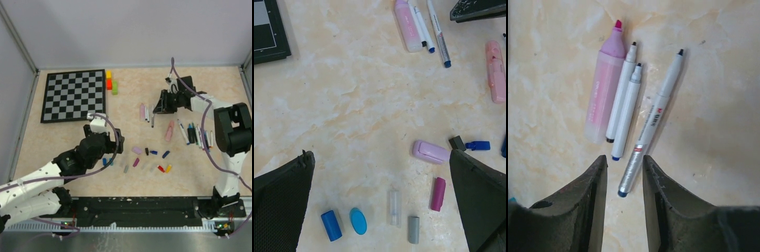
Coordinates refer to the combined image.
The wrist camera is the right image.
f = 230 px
By how much should the gripper move forward to bring its tips level with the slim white-and-silver pen at pixel (653,118), in inches?
1.3
Give me the side offset to the slim white-and-silver pen at pixel (653,118), measured from the fingertips. Report lengths in inches. Positive means right.
+0.8
How far should you strafe to line up with the translucent pink highlighter at pixel (603,89), in inches? Count right as positive.
-0.7
Can you tell how far the translucent pink highlighter at pixel (603,89) is from the camera, in inches?
7.2
